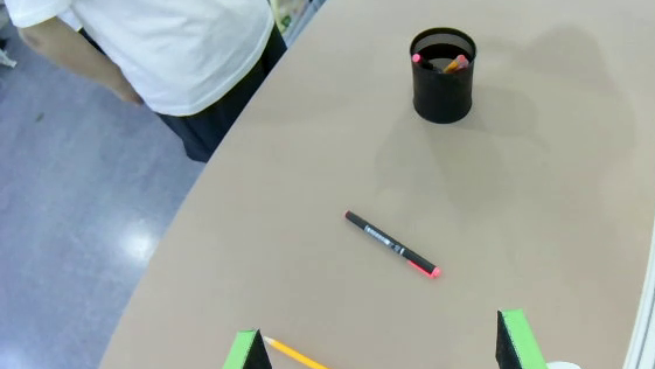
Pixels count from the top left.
<question>Which way should I slide the crop box to centre the holder at [444, 77], left or right?</question>
<answer>right</answer>
<question>If I pad the canvas so the holder at [444, 77] ends up centred, which side needs no padding, left or right?</question>
<answer>left</answer>
